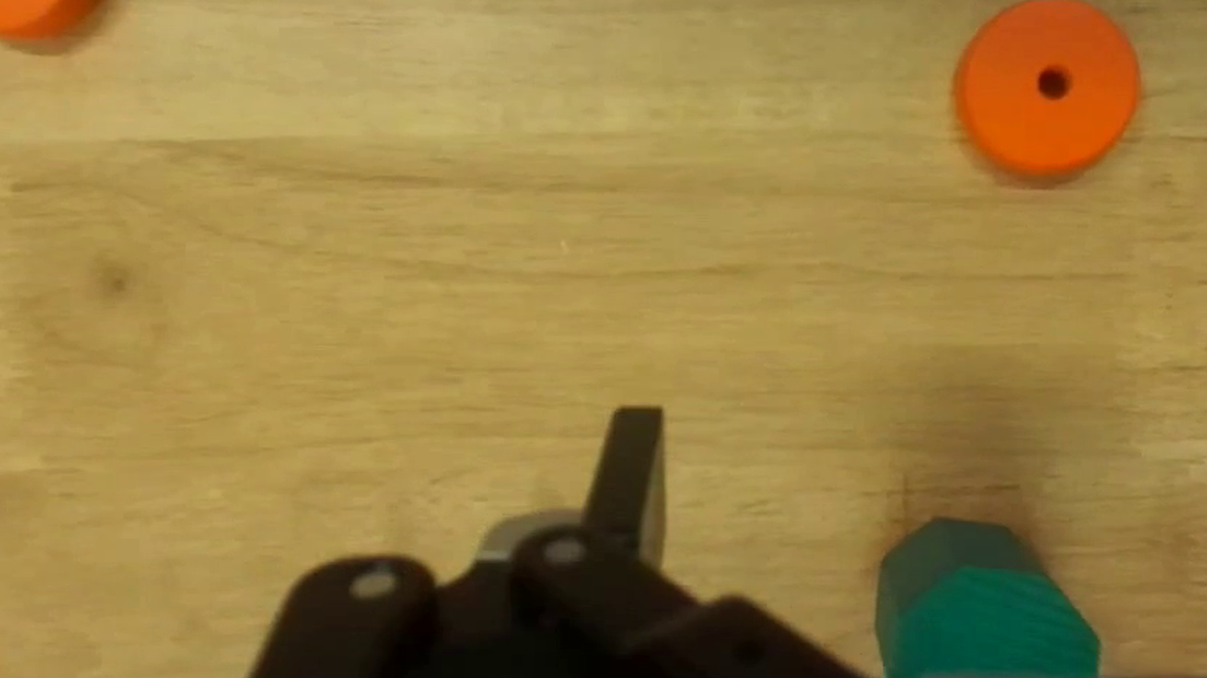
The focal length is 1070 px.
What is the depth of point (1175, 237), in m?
0.234
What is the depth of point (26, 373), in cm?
24.7
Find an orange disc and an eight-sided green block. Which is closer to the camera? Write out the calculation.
Orange disc: at (1050, 58), depth: about 22.3 cm
Eight-sided green block: at (979, 620), depth: about 19.2 cm
Depths: 19.2 < 22.3
Closer to the camera: eight-sided green block
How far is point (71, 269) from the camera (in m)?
0.245
